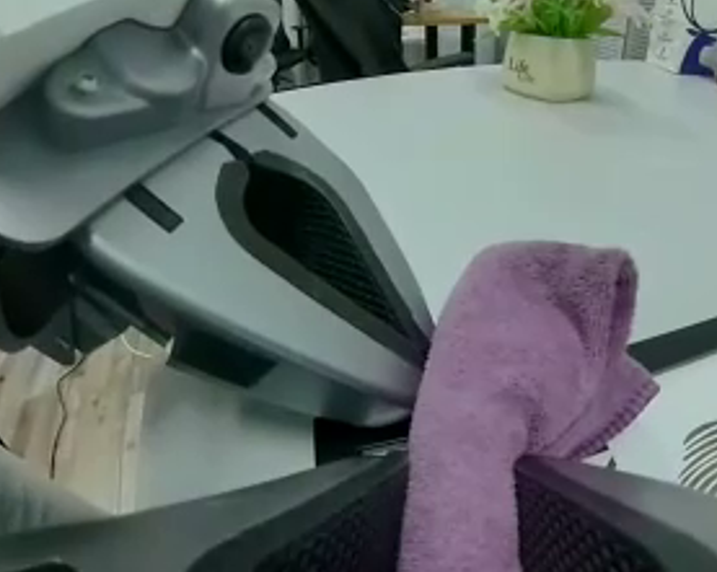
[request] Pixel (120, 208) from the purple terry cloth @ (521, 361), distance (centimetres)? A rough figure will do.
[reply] About 11 cm, straight-line.
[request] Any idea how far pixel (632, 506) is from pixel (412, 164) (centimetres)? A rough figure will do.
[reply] I'd say 29 cm.
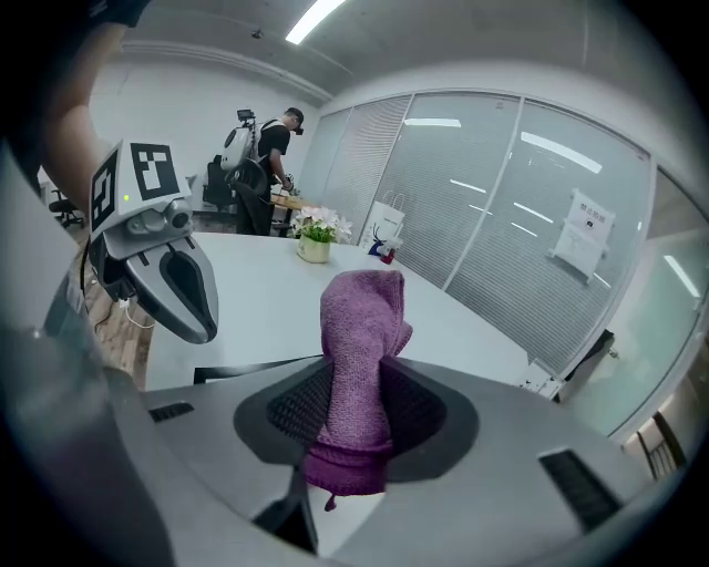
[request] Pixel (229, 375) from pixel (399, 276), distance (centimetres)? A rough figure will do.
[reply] About 24 cm, straight-line.
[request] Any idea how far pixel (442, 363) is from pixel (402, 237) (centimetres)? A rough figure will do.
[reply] I'd say 129 cm.
